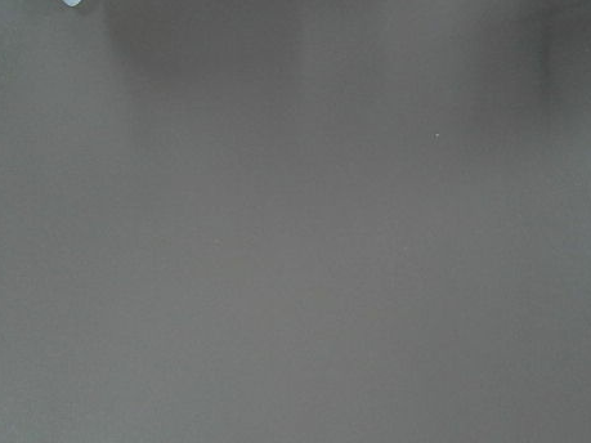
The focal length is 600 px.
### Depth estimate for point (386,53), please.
About 14.8 inches.

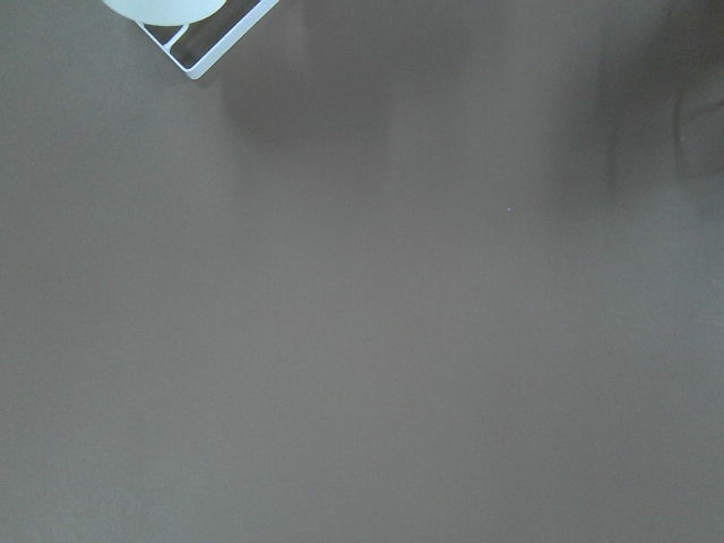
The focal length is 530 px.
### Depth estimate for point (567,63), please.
About 14.7 inches.

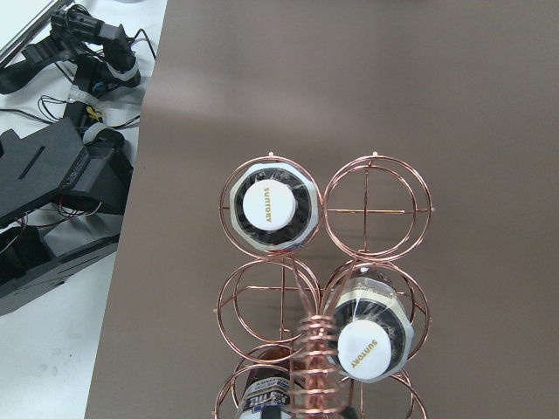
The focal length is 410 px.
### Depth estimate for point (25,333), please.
About 27.8 inches.

